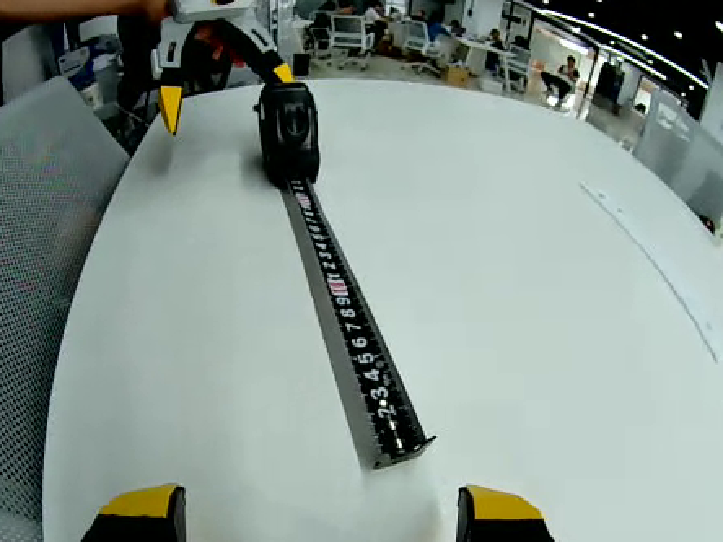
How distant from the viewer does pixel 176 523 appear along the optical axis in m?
0.065

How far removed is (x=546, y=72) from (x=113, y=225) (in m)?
5.488

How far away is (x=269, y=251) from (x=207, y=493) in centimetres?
15.7

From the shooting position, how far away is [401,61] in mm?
4343

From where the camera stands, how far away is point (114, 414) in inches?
5.18

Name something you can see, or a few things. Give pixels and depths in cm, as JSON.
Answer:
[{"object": "blade", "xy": [349, 334], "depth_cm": 17.2}]

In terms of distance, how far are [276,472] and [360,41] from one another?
527.9cm

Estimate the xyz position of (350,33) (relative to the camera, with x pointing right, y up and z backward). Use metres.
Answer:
(-0.039, 3.414, -4.069)

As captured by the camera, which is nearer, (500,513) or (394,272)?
(500,513)

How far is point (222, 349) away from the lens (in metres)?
0.170

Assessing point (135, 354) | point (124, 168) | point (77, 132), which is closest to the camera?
point (135, 354)

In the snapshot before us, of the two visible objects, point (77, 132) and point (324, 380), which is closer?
point (324, 380)

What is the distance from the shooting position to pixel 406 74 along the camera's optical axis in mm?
3850

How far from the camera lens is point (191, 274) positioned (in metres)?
0.206

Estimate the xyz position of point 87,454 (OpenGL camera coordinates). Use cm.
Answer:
(-13.6, -8.7, -11.2)

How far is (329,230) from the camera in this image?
0.779 ft

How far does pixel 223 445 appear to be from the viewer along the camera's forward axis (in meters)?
0.133

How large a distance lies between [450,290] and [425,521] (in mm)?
141
